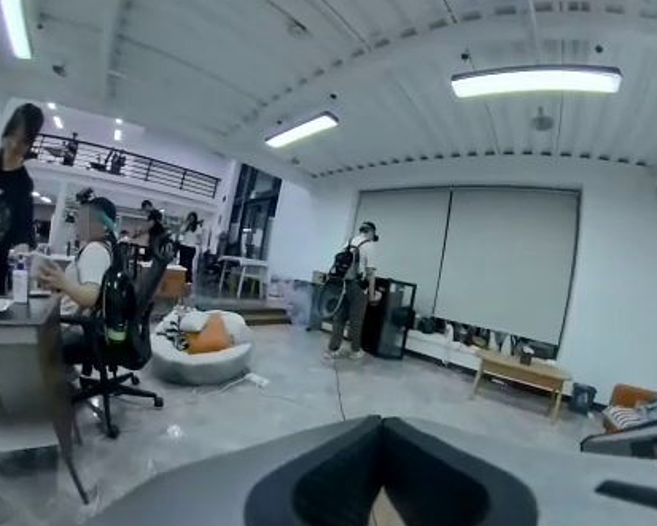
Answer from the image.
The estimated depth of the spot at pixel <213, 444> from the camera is 3.4 ft.
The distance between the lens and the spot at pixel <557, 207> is 7.1 ft.
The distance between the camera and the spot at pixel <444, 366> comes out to 8.8 ft.
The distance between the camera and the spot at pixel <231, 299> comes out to 13.3 ft.
